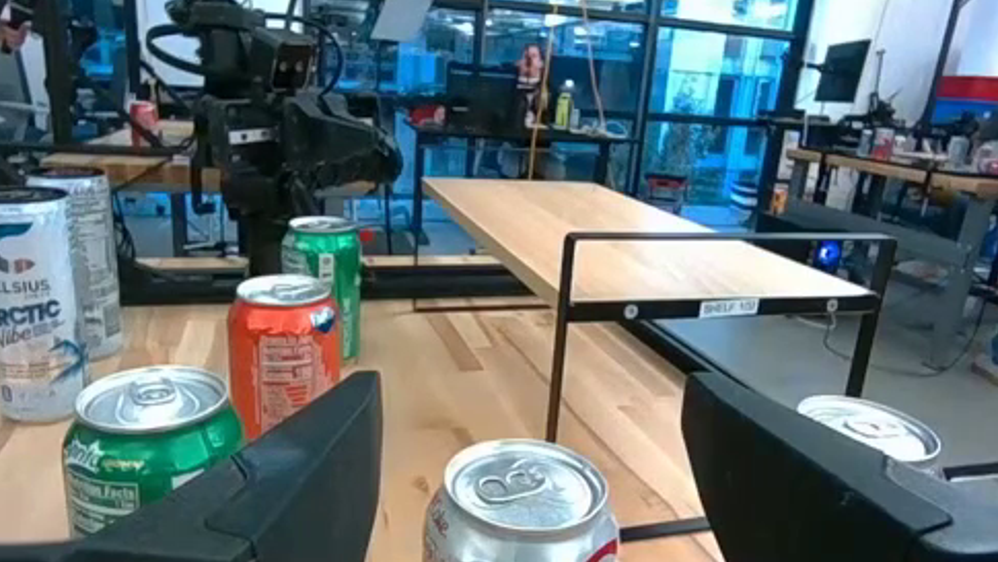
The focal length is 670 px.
**Question:** which is farther from the gripper fingertips, the silver can seen at <521, 532> or the orange-red can seen at <282, 332>? Return JSON.
**Answer:** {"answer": "orange-red can"}

**Question:** If the robot moves its gripper to the right, does the gripper move away from the green can seen at <155, 429>? Return JSON.
**Answer:** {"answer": true}

**Question:** Depth from the camera, the orange-red can seen at <282, 332> as reference: is the green can seen at <155, 429> closer or farther? Return JSON.
**Answer:** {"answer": "closer"}

